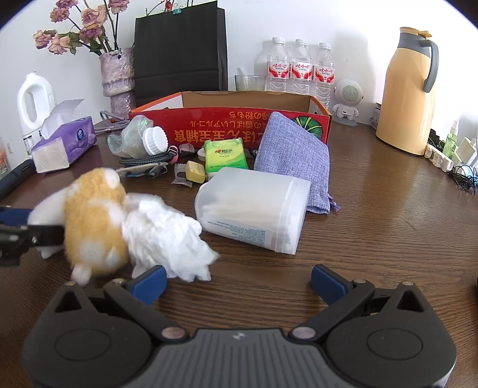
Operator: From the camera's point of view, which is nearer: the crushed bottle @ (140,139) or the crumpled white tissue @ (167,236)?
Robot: the crumpled white tissue
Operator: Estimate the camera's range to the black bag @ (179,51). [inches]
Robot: approx. 17.4in
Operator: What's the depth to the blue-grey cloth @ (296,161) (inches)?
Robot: approx. 9.8in
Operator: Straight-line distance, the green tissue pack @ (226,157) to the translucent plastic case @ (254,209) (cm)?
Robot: approx. 12.1cm
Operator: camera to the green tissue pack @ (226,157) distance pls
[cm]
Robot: approx. 26.2cm
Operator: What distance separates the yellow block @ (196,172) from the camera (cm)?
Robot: approx. 25.6cm
